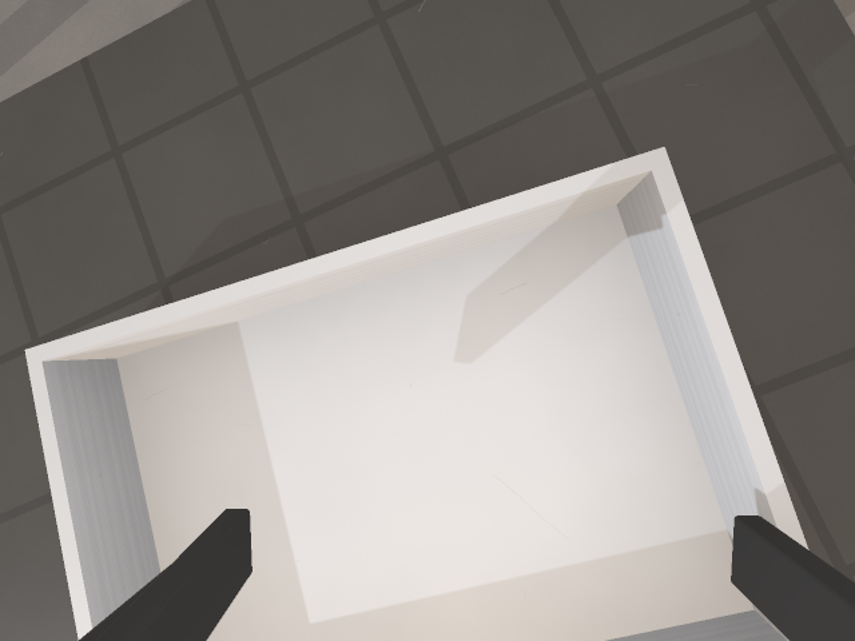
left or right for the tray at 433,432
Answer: left
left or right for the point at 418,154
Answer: left
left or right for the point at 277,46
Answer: left
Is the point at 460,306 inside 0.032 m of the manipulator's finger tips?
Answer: No.
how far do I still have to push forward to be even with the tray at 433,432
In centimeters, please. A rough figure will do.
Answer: 3
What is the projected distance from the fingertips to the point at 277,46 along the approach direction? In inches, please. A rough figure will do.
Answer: 2
